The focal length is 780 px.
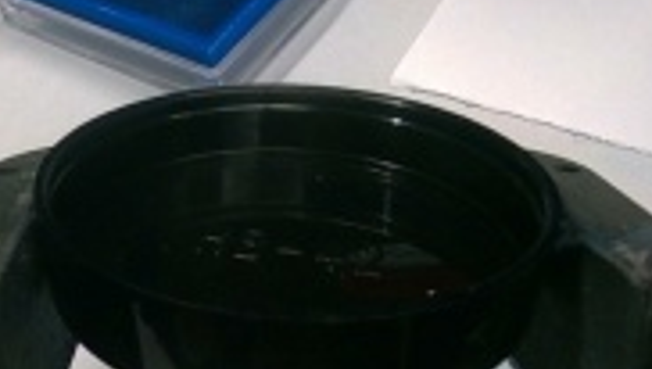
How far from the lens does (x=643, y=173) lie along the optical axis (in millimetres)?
185

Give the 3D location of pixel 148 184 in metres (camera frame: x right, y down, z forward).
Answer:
(-0.020, 0.000, 0.085)

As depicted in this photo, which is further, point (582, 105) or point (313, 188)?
point (582, 105)

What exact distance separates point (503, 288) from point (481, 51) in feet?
0.520

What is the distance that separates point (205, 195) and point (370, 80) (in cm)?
12.8

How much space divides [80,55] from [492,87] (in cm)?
11.6

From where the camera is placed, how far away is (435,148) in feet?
0.290

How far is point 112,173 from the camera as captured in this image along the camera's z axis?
0.083 metres

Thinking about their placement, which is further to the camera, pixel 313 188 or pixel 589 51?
pixel 589 51

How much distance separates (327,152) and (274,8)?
130 millimetres

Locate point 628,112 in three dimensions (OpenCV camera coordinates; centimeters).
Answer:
(7.1, -1.6, 19.7)

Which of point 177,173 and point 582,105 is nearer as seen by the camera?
point 177,173

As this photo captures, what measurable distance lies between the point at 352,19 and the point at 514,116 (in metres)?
0.056

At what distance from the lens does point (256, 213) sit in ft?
0.290

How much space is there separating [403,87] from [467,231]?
127 millimetres

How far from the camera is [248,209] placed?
0.291ft

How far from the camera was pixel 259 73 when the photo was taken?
0.213 meters

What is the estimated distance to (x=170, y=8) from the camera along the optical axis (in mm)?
213

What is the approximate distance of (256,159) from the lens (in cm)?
9.1

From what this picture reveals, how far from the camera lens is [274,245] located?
0.085 m

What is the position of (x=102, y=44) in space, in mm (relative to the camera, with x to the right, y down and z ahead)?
(-64, -39, 219)
